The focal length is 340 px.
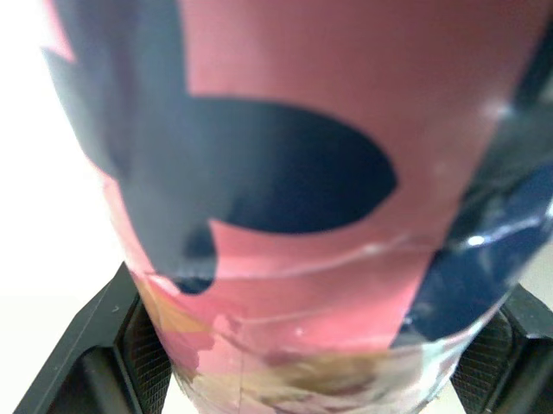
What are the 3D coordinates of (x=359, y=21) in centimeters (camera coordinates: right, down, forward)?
(0.9, -2.0, 3.8)

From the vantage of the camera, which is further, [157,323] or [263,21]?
[157,323]

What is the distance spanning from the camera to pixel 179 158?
4.7cm

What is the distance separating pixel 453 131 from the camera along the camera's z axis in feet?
0.146

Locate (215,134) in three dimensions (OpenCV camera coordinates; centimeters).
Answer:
(-0.8, -0.9, 4.4)

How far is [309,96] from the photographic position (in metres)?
0.042

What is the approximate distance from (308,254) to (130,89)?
3.4cm

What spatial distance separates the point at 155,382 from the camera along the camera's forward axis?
7.0cm

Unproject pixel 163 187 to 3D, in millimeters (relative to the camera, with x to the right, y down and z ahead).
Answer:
(-17, -2, 50)

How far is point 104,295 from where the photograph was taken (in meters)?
0.067

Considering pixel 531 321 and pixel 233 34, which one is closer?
pixel 233 34

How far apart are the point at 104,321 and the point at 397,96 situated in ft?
0.203

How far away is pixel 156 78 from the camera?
0.044m

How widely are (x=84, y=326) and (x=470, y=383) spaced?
7.8 centimetres

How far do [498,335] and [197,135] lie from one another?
0.064m

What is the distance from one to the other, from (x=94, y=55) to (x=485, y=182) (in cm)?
5.7

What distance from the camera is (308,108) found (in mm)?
42

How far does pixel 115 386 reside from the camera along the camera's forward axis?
0.203ft

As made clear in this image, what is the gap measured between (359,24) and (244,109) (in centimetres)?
1.6

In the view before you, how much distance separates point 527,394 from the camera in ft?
0.201
